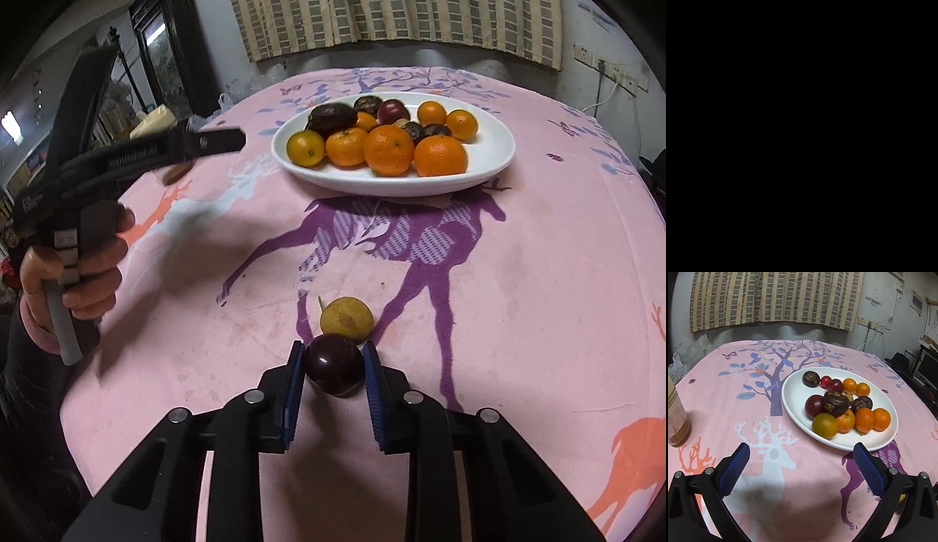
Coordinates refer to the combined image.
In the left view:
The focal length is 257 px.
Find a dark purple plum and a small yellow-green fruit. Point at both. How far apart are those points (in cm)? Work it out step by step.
Dark purple plum: pixel (334, 369), depth ≈ 10.9 cm
Small yellow-green fruit: pixel (346, 319), depth ≈ 12.5 cm
Gap in the image plane ≈ 2.1 cm
Depth gap = 12.5 − 10.9 = 1.6 cm
Straight-line distance = √(gap in the image plane² + depth gap²) = √(2.1² + 1.6²) = 2.6 cm
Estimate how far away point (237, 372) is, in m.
0.136
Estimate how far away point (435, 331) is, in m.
0.131
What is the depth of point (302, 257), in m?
0.179
